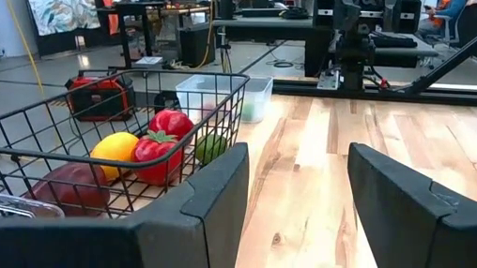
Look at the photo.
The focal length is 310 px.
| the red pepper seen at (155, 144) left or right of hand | Left. |
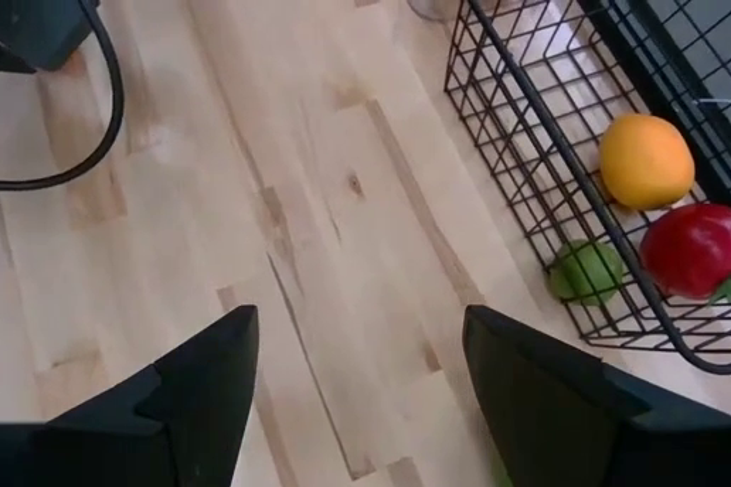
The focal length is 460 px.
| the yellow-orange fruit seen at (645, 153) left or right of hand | Right. |
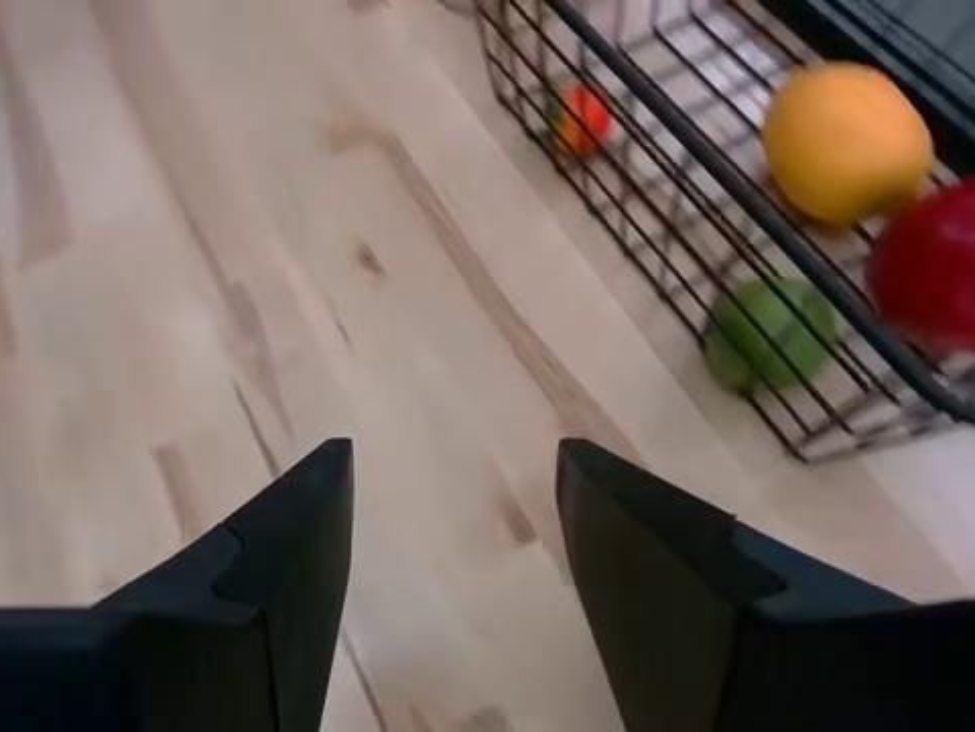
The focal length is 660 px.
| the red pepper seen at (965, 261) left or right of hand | Right. |
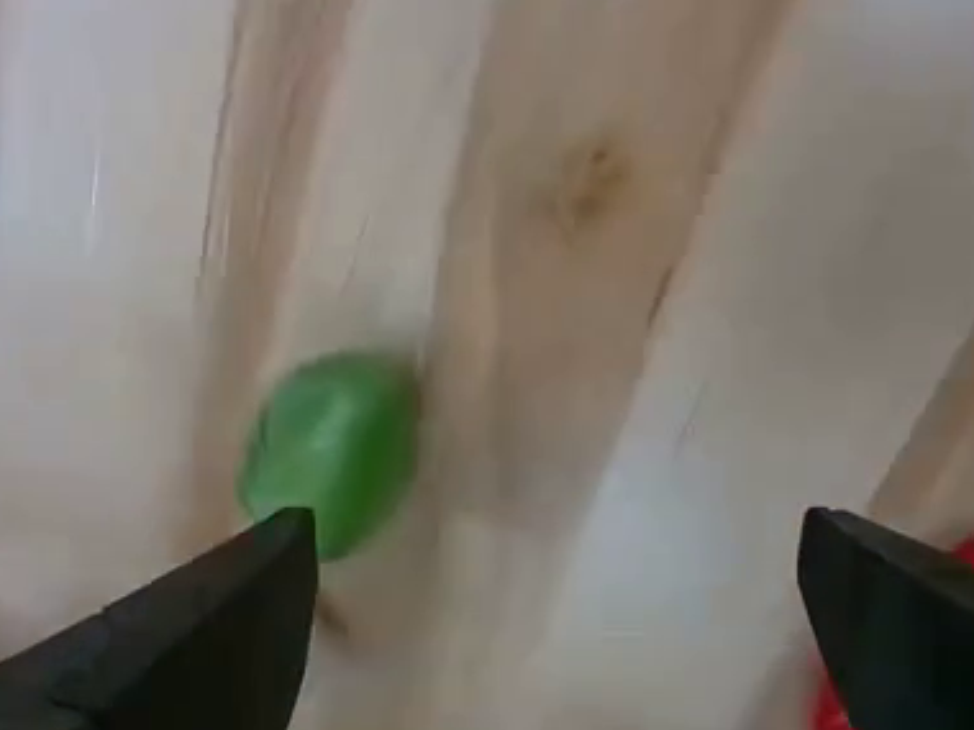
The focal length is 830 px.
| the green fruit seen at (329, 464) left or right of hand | Left. |
